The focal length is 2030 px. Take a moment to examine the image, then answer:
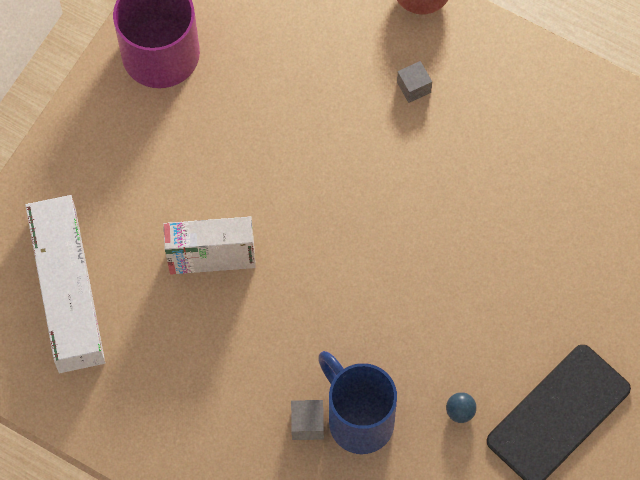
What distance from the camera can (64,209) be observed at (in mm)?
2101

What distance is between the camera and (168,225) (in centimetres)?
206.0

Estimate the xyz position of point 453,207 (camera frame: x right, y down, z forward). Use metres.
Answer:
(0.141, -0.034, 2.145)

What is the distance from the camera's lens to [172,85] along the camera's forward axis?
2196mm

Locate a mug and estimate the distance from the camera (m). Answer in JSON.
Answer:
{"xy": [359, 404], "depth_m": 2.062}

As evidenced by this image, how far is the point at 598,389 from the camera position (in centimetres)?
206.2

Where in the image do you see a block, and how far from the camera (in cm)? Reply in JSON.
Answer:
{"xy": [414, 81], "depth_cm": 216.8}

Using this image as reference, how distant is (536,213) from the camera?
2.141 meters

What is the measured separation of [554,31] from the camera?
9.775 ft

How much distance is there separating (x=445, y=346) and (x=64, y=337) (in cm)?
38.9

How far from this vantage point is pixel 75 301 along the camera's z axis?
2.064 meters

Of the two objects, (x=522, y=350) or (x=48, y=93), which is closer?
(x=522, y=350)

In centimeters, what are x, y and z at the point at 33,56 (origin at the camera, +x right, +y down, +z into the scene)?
(-41.9, -26.8, 297.0)

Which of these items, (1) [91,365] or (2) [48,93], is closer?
(1) [91,365]

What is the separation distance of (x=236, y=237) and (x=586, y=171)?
1.274ft

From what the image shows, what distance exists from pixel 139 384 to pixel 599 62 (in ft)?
1.996

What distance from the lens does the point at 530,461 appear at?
2.035m

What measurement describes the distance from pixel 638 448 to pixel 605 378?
0.078m
